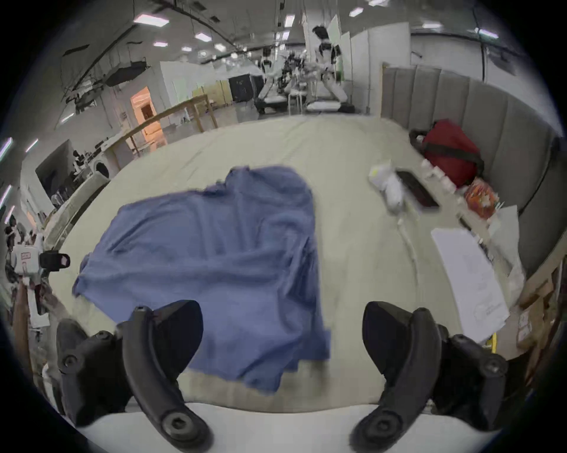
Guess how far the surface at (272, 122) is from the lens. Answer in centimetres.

About 79.8 centimetres.

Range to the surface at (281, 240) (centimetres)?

About 24.3 centimetres.

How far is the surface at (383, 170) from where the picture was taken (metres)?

About 0.311 metres.

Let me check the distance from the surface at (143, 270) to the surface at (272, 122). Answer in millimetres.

About 884 millimetres.

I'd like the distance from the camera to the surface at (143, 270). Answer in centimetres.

About 23.2 centimetres.

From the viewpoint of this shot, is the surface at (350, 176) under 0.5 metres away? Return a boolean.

True

